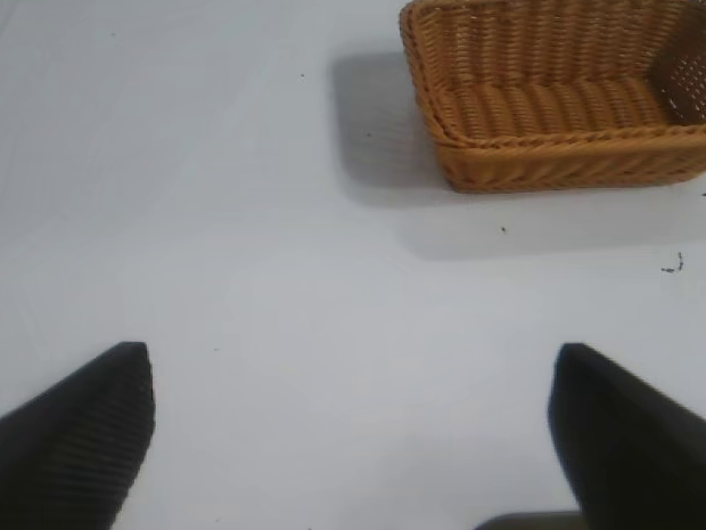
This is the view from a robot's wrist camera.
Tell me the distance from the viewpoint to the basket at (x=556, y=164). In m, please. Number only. 0.429
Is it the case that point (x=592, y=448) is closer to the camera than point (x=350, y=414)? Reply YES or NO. YES.
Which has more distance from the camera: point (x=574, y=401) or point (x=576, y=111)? point (x=576, y=111)
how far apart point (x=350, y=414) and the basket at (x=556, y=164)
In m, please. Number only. 0.232
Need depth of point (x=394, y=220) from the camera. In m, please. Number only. 0.465
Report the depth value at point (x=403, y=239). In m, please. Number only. 0.453
